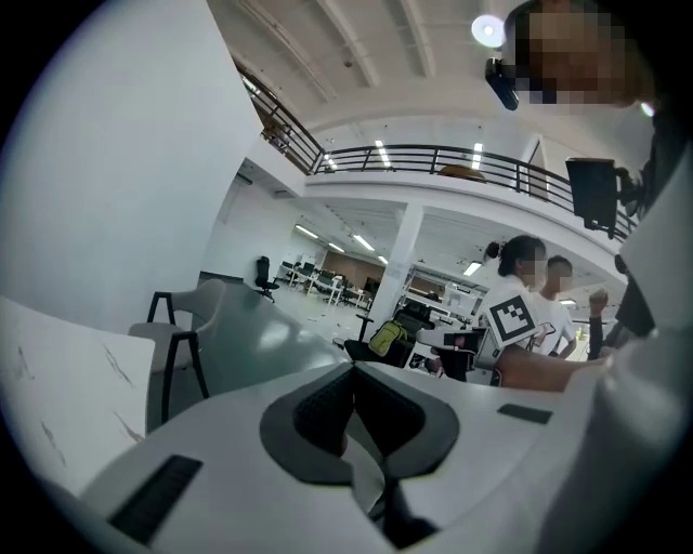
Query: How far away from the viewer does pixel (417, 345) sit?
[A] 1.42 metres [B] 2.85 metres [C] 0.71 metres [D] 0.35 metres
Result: A
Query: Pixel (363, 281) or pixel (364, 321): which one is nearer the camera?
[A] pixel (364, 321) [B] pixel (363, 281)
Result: A
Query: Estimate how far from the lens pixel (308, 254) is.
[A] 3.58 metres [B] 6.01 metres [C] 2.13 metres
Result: B
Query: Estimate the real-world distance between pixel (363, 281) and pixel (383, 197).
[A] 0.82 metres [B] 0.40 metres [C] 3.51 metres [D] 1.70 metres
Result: C
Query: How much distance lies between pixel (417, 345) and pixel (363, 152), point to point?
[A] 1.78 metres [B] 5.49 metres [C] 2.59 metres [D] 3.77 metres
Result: D
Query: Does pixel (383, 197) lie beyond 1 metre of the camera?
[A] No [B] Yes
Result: B
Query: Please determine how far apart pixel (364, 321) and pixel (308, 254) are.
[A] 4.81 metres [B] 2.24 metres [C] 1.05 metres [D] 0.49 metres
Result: A
